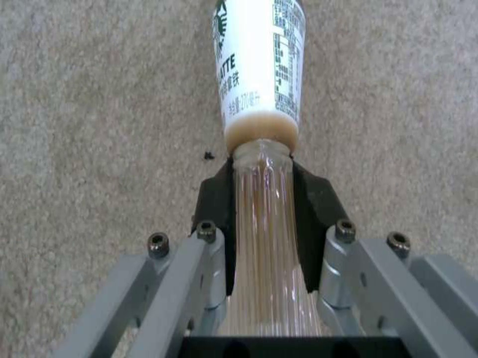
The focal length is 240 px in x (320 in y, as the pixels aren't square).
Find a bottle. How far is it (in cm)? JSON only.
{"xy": [259, 75], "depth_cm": 11.4}
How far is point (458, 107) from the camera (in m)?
0.175
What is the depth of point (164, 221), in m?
0.157
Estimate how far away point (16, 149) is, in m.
0.155
